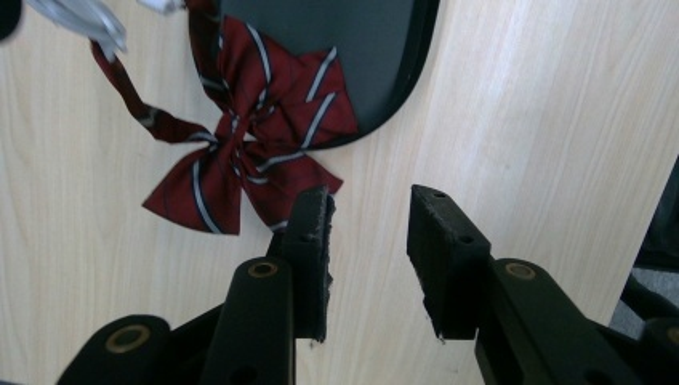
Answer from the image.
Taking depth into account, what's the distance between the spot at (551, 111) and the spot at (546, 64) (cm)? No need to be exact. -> 3
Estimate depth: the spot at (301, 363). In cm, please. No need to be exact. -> 30
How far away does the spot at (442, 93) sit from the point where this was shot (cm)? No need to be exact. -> 25
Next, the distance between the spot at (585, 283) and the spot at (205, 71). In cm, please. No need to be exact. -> 32
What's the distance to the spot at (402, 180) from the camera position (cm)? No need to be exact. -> 26
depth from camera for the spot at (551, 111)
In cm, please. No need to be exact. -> 25
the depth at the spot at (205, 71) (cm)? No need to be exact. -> 20
